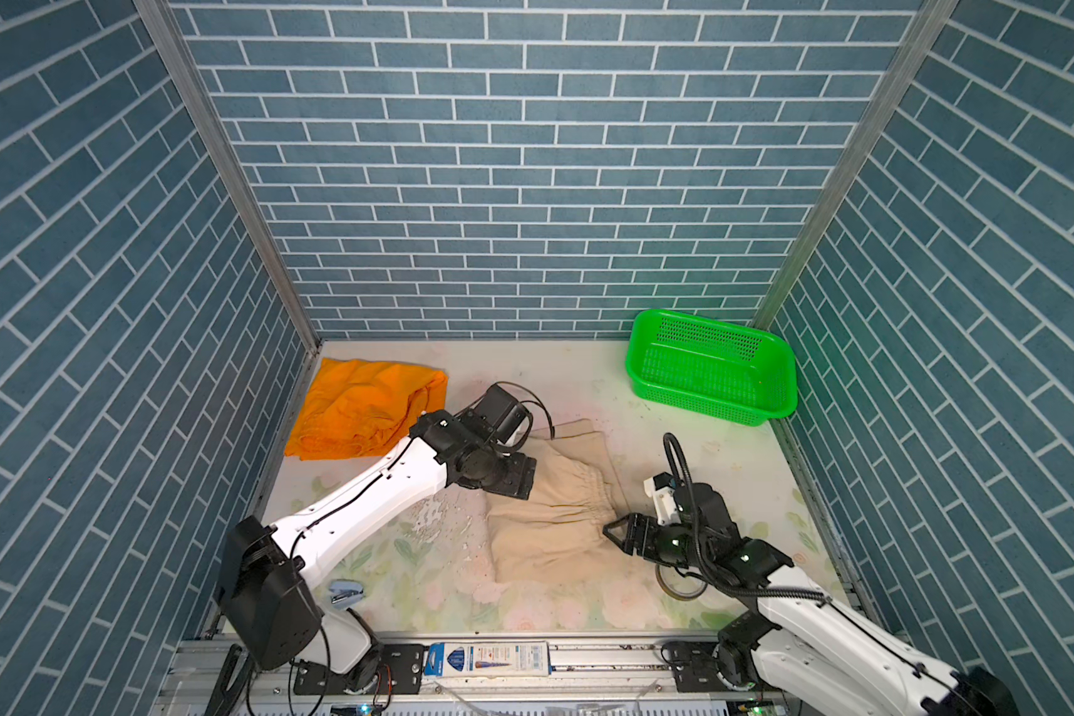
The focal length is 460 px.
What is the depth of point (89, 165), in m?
0.624
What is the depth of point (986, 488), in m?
0.651
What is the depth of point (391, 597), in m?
0.832
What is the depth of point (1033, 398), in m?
0.590
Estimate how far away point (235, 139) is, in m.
0.882
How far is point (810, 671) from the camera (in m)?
0.574
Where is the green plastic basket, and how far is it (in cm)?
(725, 372), 118.0 cm
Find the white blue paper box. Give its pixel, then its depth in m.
(442, 659), 0.753 m
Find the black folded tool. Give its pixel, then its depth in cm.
(223, 701), 70.4 cm
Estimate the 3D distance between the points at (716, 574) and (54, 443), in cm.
85.4
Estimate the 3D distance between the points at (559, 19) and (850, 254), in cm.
71.2
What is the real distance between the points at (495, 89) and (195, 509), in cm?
91.2
